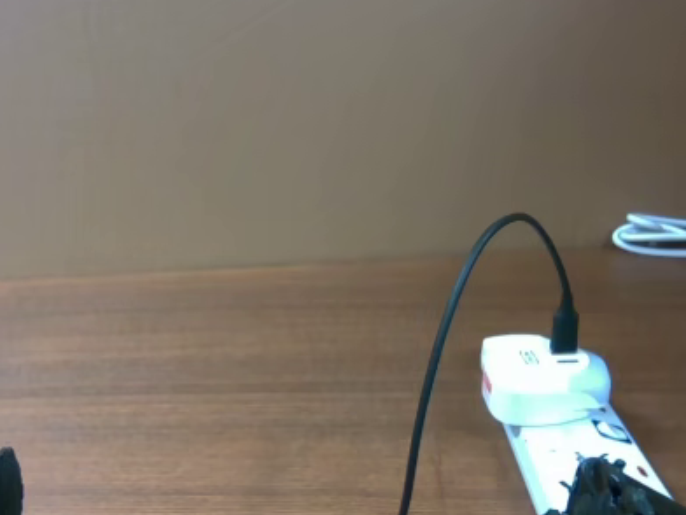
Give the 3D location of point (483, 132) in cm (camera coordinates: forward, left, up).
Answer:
(58.8, -14.0, 12.5)

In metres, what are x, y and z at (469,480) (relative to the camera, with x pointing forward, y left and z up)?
(0.333, -0.073, -0.130)

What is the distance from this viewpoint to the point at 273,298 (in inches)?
22.06

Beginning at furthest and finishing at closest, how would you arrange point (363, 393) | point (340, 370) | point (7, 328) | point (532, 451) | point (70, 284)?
point (70, 284) → point (7, 328) → point (340, 370) → point (363, 393) → point (532, 451)

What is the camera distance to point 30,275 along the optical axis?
63.4cm

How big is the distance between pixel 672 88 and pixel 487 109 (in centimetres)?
17.6

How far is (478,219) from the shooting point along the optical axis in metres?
0.63

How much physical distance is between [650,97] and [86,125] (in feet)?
1.84

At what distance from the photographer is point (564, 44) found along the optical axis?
0.56 m

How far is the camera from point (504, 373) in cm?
34.1

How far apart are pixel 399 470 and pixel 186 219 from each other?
382 mm

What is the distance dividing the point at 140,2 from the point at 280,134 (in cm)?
17.8

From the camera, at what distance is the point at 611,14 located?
0.55m

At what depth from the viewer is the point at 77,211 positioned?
60.5cm

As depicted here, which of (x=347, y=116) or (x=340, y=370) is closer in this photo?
(x=340, y=370)

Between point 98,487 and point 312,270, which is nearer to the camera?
point 98,487

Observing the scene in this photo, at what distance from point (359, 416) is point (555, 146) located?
14.37 inches

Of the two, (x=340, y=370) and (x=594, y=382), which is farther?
(x=340, y=370)

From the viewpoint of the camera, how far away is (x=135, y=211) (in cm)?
60.7

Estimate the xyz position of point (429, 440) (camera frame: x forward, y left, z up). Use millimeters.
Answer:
(365, -55, -117)

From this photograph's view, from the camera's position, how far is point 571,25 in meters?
0.55

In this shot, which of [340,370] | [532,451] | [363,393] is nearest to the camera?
[532,451]

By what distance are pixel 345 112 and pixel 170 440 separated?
0.36m
